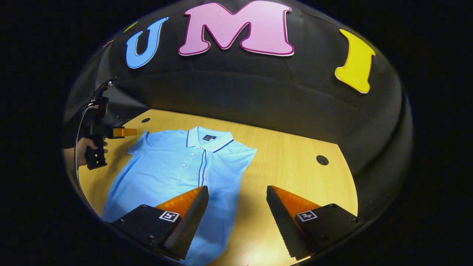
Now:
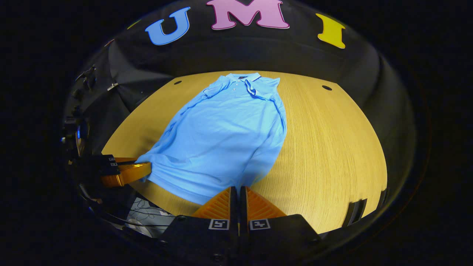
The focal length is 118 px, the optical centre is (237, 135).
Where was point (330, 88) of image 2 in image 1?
[326, 161]
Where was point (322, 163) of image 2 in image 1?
out of view
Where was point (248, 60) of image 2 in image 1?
[225, 107]
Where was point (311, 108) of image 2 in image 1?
hidden
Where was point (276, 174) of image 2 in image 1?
out of view
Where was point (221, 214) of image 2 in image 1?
on the gripper
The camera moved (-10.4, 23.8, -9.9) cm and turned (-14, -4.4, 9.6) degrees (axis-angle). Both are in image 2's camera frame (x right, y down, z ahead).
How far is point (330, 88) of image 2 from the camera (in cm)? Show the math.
Same point in image 1: (326, 161)
Lens distortion: too large to triangulate
Estimated depth ≈ 41.8 cm
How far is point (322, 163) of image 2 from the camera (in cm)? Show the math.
Same point in image 1: out of view, so can't triangulate
Estimated depth ≈ 19.2 cm
